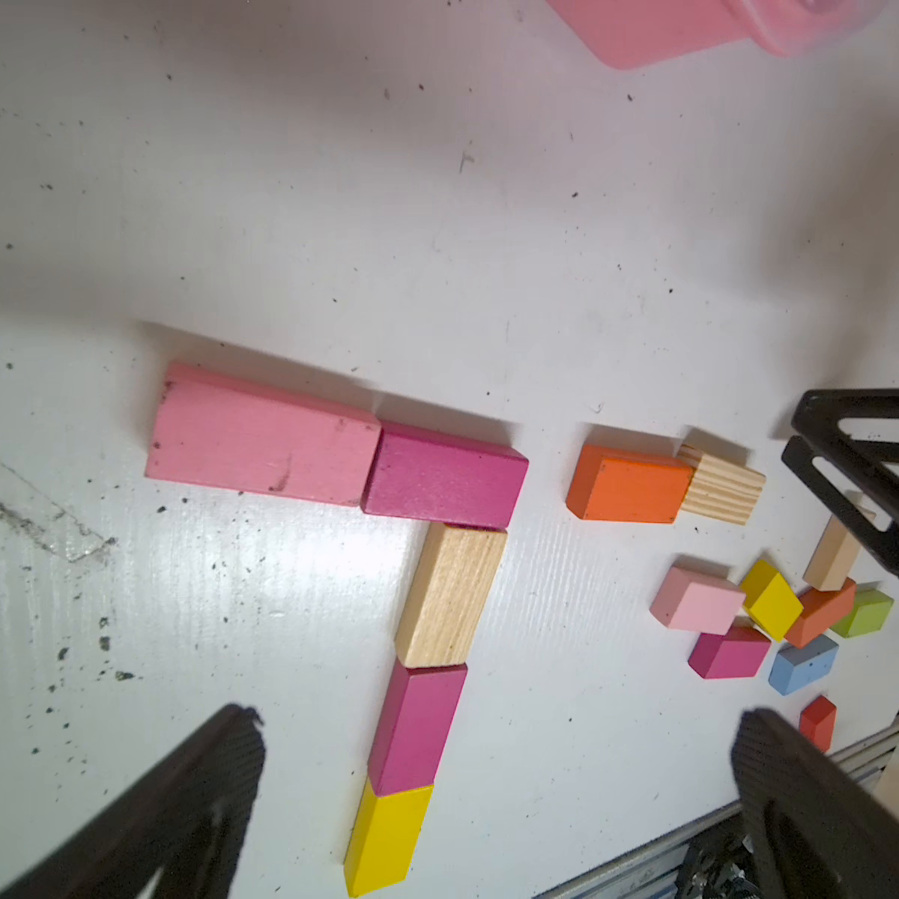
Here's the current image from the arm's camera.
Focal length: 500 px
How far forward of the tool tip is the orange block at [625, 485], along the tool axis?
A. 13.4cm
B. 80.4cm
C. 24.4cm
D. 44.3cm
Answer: A. 13.4cm
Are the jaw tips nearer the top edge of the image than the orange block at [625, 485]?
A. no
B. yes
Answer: A. no
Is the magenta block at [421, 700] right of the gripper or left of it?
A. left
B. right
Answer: A. left
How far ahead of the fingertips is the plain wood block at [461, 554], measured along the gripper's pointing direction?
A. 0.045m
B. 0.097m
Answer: B. 0.097m
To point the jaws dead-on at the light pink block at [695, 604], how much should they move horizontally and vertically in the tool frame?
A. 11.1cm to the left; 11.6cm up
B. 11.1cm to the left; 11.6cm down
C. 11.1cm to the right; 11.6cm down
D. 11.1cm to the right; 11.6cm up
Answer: C. 11.1cm to the right; 11.6cm down
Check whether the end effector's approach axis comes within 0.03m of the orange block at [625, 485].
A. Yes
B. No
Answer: B. No
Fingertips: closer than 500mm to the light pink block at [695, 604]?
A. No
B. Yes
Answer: B. Yes
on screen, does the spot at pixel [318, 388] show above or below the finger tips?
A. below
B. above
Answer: B. above
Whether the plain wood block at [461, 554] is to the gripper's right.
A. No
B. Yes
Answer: A. No
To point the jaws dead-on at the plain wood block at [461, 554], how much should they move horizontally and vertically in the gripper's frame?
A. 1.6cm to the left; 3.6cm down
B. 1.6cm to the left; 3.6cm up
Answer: A. 1.6cm to the left; 3.6cm down
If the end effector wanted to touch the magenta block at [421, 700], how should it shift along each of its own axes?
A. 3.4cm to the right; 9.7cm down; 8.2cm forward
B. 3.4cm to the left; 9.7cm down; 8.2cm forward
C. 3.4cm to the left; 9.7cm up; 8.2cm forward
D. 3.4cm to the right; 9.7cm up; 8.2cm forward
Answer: B. 3.4cm to the left; 9.7cm down; 8.2cm forward
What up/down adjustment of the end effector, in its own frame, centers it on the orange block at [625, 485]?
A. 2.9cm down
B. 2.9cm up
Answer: A. 2.9cm down
